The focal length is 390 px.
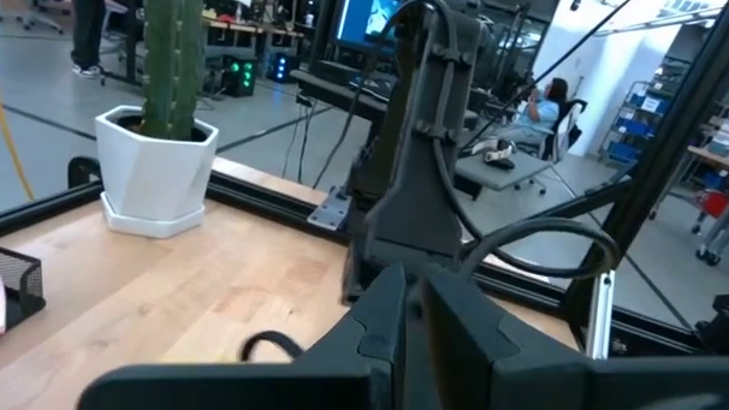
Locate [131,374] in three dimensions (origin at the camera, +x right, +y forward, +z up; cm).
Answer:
(-2.1, 3.5, -1.5)

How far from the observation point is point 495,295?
0.607m

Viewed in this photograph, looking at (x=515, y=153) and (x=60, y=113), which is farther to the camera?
(x=60, y=113)

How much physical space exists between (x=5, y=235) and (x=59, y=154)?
98.15 inches

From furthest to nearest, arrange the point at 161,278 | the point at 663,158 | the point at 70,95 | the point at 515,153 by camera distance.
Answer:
the point at 70,95, the point at 515,153, the point at 663,158, the point at 161,278

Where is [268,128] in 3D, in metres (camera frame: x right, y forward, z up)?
(-0.987, 4.049, 0.795)

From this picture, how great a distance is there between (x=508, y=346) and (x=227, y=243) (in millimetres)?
536

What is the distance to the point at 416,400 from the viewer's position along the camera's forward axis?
0.185m

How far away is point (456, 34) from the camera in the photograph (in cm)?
30.7

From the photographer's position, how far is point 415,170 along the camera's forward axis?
0.287 meters

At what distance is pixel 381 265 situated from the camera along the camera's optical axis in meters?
0.267

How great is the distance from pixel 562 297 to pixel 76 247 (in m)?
0.684

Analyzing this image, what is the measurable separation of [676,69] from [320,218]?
18.943ft

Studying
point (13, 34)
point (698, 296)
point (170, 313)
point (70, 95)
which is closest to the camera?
point (170, 313)

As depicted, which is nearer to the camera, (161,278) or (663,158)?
(161,278)

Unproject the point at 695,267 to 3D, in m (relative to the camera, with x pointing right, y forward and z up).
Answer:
(3.030, 3.448, -0.572)

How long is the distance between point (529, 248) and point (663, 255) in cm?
157.6

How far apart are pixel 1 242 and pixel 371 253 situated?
1.461ft

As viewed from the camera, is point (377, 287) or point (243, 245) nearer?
point (377, 287)

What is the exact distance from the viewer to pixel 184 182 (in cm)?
50.7

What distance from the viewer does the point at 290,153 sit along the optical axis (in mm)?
3553

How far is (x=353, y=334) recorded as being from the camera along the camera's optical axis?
66 millimetres

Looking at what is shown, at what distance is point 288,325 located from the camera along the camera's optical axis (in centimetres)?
43.9
